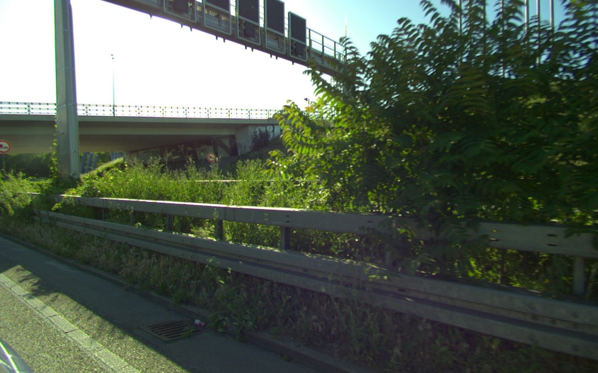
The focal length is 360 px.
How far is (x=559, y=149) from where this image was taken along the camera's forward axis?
7.66 feet

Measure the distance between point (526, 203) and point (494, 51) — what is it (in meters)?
1.09

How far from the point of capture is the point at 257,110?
3978 cm

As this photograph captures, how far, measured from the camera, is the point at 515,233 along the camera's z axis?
8.13 feet

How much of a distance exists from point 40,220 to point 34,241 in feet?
2.33

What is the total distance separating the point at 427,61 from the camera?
2.68m

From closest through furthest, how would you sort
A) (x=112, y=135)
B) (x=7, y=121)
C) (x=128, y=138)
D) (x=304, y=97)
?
(x=304, y=97) → (x=7, y=121) → (x=112, y=135) → (x=128, y=138)

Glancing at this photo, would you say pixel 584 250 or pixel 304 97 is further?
pixel 304 97

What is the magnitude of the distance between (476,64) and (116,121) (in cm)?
3722

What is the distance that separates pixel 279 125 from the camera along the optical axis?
136 feet

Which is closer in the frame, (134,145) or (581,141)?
(581,141)

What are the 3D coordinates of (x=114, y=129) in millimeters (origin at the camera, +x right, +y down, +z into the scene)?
(-18938, -5709, 36391)

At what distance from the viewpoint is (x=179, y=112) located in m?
36.3

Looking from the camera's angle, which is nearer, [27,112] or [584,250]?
[584,250]

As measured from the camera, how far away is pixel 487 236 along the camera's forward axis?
2.44m

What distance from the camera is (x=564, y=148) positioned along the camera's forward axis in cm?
235

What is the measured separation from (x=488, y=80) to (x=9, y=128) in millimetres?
41812

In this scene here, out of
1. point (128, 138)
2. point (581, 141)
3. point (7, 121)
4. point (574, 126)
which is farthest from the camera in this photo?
point (128, 138)

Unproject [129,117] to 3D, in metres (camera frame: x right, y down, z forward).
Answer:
(-16.53, -6.54, 34.46)

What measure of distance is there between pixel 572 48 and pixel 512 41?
48cm

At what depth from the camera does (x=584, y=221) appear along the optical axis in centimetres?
238

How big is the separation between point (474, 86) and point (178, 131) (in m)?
39.6

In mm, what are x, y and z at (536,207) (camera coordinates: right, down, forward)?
(1574, 130, 2415)
